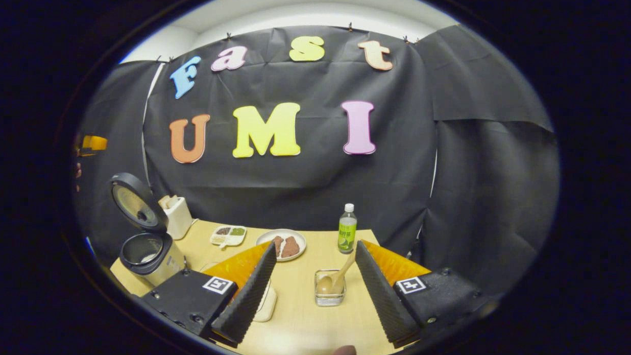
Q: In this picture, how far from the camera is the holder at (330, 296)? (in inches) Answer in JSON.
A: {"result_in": 11.5}
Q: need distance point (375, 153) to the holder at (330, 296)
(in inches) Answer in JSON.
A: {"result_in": 29.1}
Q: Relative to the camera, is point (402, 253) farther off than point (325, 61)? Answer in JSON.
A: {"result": true}
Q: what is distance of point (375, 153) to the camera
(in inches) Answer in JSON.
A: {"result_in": 31.4}
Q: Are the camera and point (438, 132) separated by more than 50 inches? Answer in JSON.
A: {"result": false}
